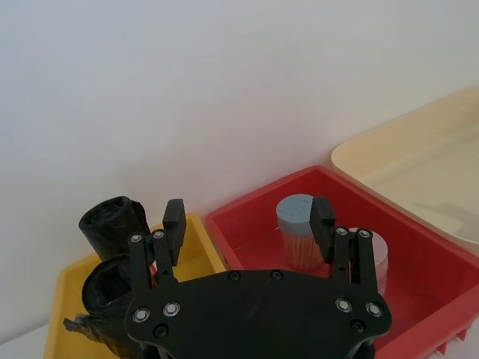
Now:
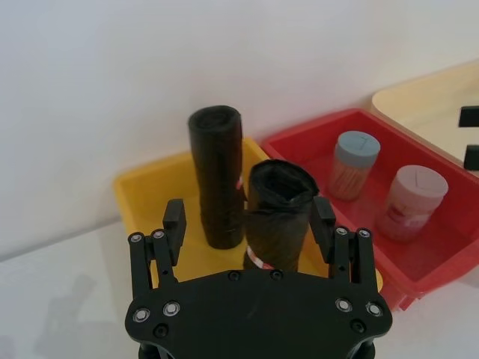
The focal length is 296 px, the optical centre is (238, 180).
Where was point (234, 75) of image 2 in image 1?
[154, 161]
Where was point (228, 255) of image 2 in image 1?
hidden
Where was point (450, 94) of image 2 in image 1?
[442, 130]
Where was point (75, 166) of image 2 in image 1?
[15, 265]
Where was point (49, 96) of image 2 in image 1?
out of view
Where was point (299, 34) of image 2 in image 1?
[216, 111]
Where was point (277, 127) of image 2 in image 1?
[224, 200]
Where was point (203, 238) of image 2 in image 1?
hidden
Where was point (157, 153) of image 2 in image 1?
hidden
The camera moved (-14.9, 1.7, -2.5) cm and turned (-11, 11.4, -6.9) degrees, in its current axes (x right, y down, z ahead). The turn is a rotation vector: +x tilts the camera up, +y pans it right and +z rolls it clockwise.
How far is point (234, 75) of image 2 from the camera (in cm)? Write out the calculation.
Same point in image 1: (154, 161)
Lens distortion: small
Corrected for the turn = (154, 161) rotated by (11, -11.4, 6.9) degrees = (88, 83)
Parallax in x = 88 - 234 = -146 px
Pixels from centre = 88 - 238 = -150 px
Depth = (focal length × move right - pixels from centre × move ahead) / parallax = (296 × (-14.9) - (-150) × (-2.5)) / (-146) = (-4410.4 - 375) / (-146) = -4785.4 / (-146) = 32.8 cm
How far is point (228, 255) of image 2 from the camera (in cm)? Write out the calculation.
Same point in image 1: hidden, so can't triangulate
Depth by eye ≈ 33.8 cm
